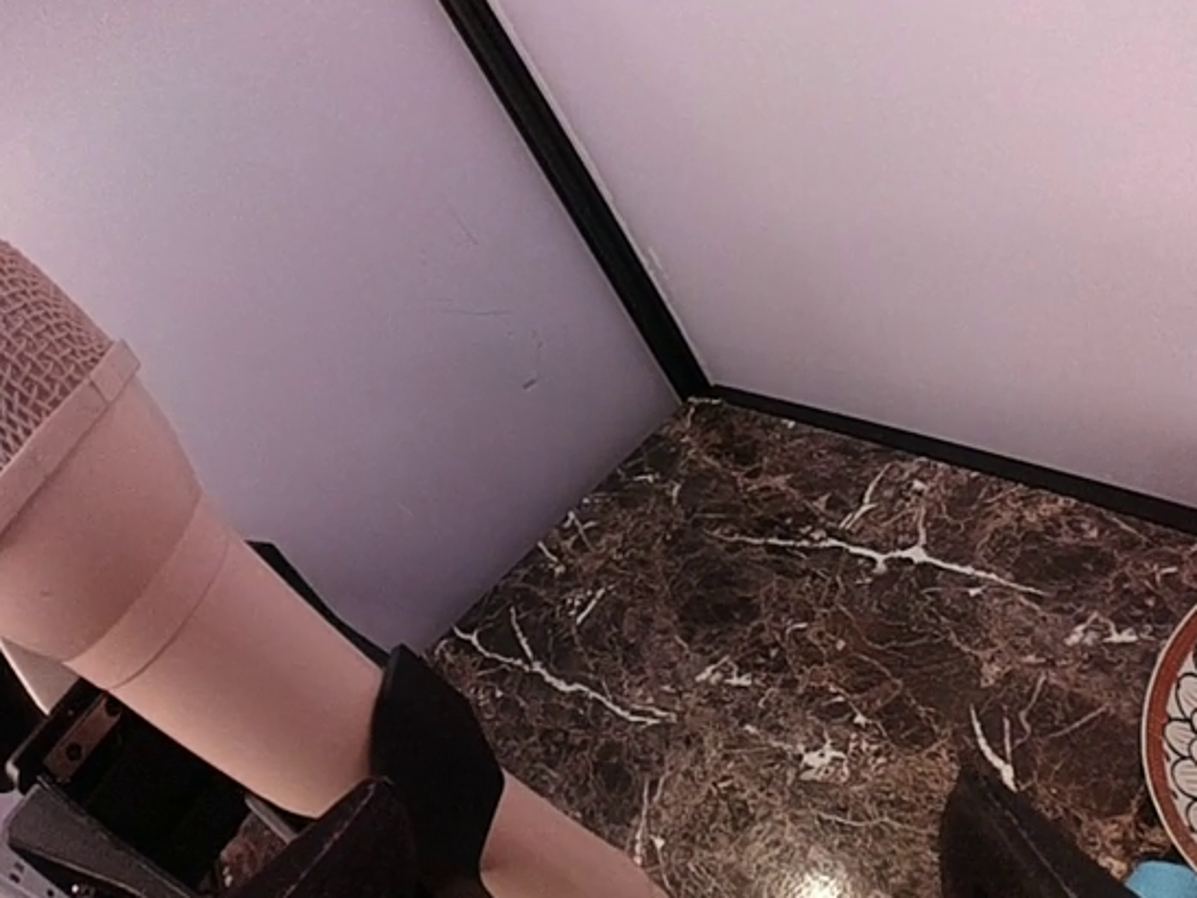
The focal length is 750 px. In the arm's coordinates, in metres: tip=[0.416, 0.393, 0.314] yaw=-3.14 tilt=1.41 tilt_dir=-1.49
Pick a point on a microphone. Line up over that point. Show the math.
Microphone: pixel (132, 586)
Spot straight below the gripper: below the picture
Gap right in the picture ≈ -0.052 m
Gap up in the picture ≈ 0.008 m
Picture right, in the arm's axes = (cos(yaw), sin(yaw)) = (cos(-3.14), sin(-3.14)) = (-1.000, -0.002)
Picture up, in the arm's axes = (-sin(yaw), cos(yaw)) = (0.002, -1.000)
Move = gap right × picture right + gap up × picture up = -0.052 × (-1.000, -0.002) + 0.008 × (0.002, -1.000) = (0.052, -0.008) m
New position = tip + move = (0.416, 0.393) + (0.052, -0.008) = (0.468, 0.385) m
Length of the move = √(0.052² + (-0.008)²) = 0.053 m
Lined up already (within 0.02 m)? 0.053 ≥ 0.02, so no
